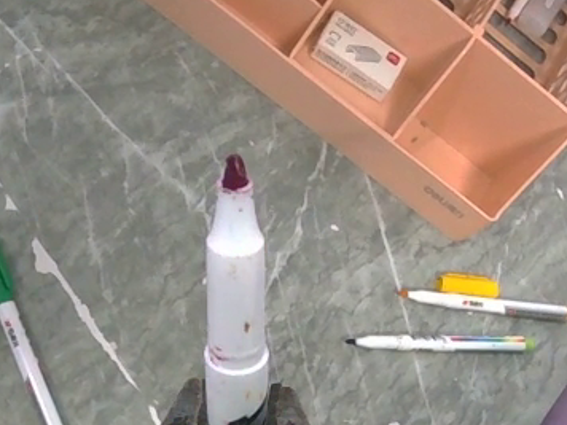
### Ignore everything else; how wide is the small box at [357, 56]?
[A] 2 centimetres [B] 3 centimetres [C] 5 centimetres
[B]

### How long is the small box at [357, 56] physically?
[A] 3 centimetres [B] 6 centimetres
[B]

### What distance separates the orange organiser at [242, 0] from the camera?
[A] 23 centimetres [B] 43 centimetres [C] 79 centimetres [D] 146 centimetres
[B]

